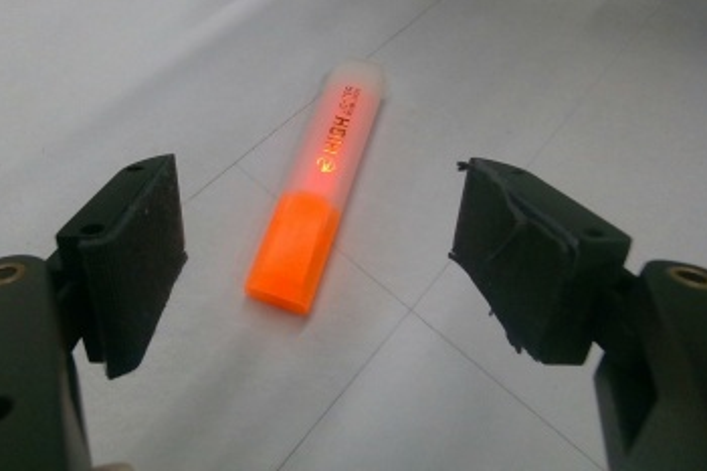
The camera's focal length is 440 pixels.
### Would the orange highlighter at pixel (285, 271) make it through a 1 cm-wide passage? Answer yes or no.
no

